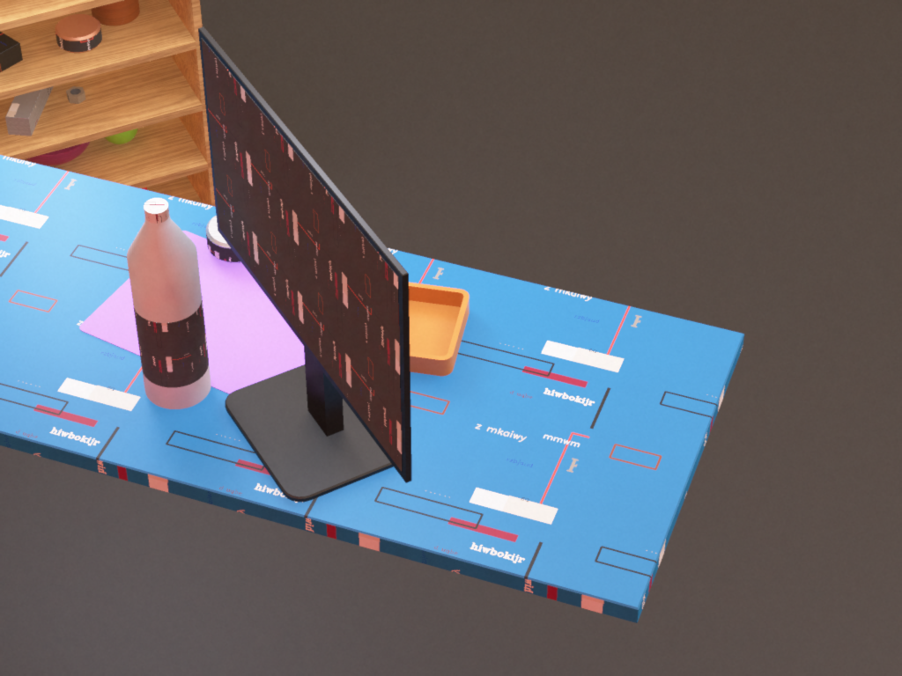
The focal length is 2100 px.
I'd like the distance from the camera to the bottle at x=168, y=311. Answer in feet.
8.7 feet

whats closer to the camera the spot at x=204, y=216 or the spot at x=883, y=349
the spot at x=204, y=216

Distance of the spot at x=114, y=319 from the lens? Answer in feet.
9.5 feet

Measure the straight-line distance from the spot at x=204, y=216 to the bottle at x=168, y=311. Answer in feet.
1.4 feet

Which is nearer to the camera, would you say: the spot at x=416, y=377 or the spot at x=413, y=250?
the spot at x=416, y=377

